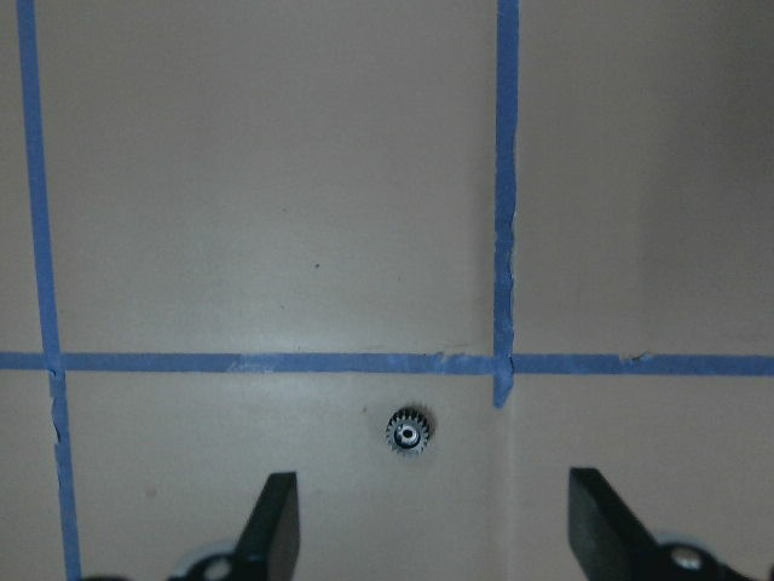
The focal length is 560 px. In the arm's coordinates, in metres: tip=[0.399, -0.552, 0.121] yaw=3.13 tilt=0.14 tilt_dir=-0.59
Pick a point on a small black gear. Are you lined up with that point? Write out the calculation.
Small black gear: pixel (406, 426)
Spot straight below the gripper: (444, 395)
Gap right in the picture ≈ -0.019 m
Gap up in the picture ≈ -0.014 m
Picture right, in the arm's axes = (cos(yaw), sin(yaw)) = (cos(3.13), sin(3.13)) = (-1.000, 0.012)
Picture up, in the arm's axes = (-sin(yaw), cos(yaw)) = (-0.012, -1.000)
Move = gap right × picture right + gap up × picture up = -0.019 × (-1.000, 0.012) + (-0.014) × (-0.012, -1.000) = (0.019, 0.014) m
Goal = tip + move = (0.399, -0.552) + (0.019, 0.014) = (0.418, -0.538) m
Length of the move = √(0.019² + 0.014²) = 0.024 m
Lined up (within 0.02 m)? 0.024 ≥ 0.02, so no
